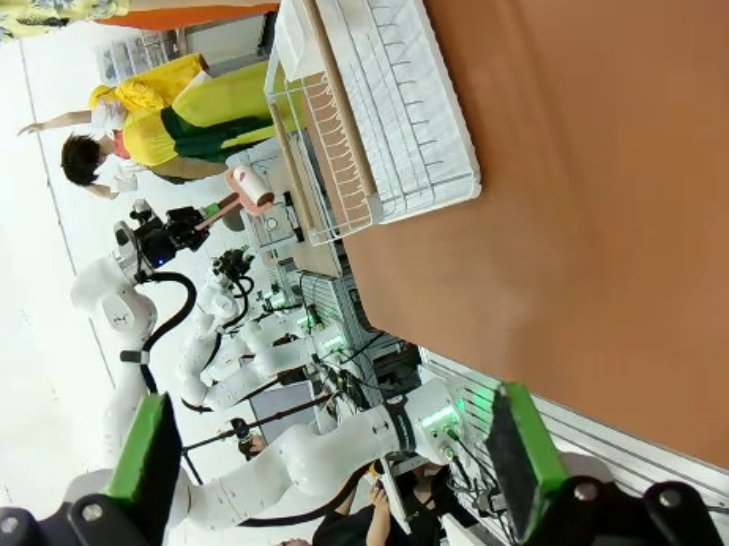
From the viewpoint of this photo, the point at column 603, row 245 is 0.5 m away.
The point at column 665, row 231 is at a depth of 0.4 m.
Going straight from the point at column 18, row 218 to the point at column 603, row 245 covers 4.8 m.
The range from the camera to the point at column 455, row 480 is 1.4 m.
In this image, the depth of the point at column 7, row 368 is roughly 4.0 m.
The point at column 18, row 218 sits 4.2 m from the camera.
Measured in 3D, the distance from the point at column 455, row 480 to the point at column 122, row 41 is 4.9 m.
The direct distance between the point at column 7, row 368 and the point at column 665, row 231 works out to 4.8 m.
